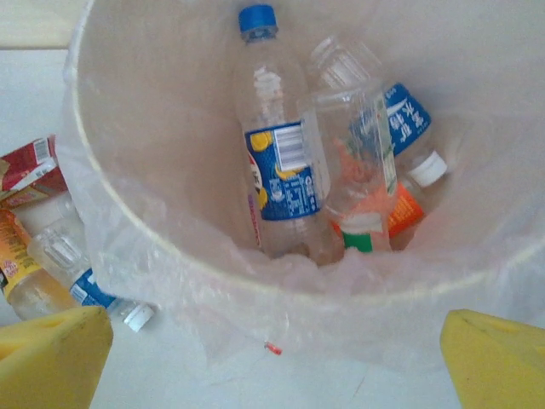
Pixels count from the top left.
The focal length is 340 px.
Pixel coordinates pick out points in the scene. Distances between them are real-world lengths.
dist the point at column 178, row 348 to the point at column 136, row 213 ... 12.6 inches
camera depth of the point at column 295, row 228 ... 11.0 inches
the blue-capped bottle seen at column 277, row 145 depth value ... 10.5 inches
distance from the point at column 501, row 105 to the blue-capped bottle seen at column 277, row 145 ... 6.0 inches
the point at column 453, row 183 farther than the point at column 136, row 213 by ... 5.5 inches
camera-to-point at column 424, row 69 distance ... 10.8 inches
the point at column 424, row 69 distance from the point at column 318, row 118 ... 3.8 inches
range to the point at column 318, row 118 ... 11.0 inches
